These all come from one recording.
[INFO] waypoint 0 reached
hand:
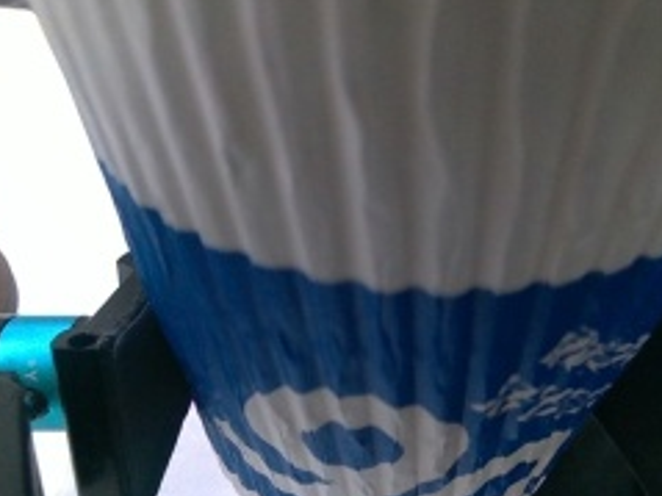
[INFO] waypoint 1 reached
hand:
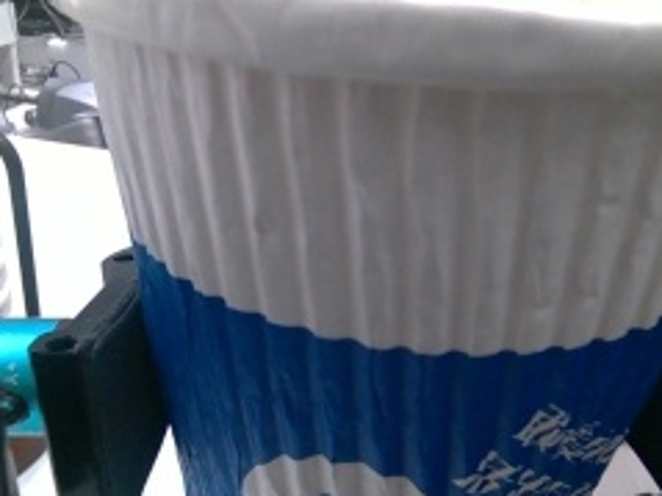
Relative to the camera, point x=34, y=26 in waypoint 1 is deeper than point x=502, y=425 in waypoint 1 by 3329 mm.
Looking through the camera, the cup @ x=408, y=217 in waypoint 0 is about 47 mm away.
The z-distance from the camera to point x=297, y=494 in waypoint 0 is 78 mm.
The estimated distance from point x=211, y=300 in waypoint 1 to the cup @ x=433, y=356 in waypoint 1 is 23 mm.
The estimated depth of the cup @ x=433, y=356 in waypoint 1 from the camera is 57 mm.
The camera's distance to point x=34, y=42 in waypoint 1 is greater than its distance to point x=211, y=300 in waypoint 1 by 3117 mm.
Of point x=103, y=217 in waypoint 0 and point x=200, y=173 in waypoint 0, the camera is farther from point x=103, y=217 in waypoint 0.
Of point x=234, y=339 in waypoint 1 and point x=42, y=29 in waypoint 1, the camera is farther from point x=42, y=29 in waypoint 1.
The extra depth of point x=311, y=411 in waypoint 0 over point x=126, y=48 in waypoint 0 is 21 mm.
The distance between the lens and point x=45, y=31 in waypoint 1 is 3464 mm.
